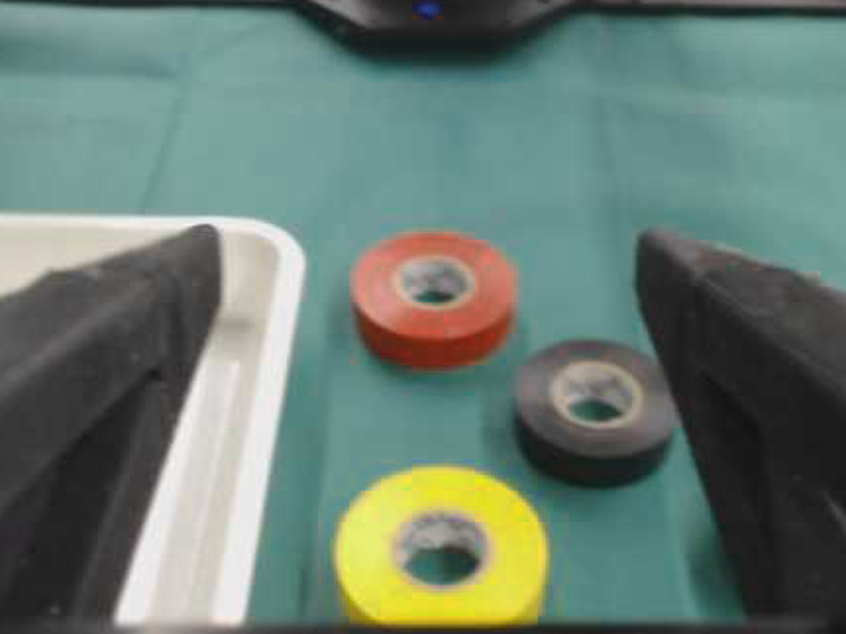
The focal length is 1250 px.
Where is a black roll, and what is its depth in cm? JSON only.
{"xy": [595, 452], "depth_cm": 48.3}
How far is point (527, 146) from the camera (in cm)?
69.0
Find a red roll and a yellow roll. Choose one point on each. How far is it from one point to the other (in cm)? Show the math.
Red roll: at (434, 336), depth ≈ 53.9 cm
Yellow roll: at (385, 523), depth ≈ 45.4 cm
Difference across the image ≈ 6.1 cm
Depth difference = 53.9 - 45.4 = 8.5 cm
Total distance = √(difference across the image² + depth difference²) = √(6.1² + 8.5²) = 10.5 cm
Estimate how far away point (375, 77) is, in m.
0.747
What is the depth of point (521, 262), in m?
0.610
